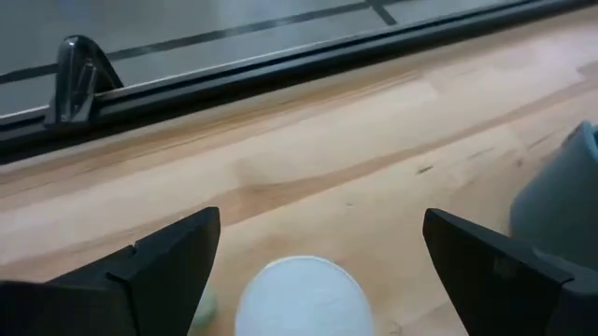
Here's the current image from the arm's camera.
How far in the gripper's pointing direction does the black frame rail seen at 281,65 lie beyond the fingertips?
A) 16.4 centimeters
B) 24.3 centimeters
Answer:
A)
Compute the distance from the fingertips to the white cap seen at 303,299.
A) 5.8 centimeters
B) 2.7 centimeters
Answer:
B)
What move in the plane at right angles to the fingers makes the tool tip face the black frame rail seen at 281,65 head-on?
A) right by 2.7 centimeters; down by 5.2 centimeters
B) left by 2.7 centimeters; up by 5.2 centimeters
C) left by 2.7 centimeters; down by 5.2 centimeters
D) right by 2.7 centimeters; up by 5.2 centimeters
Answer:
B)
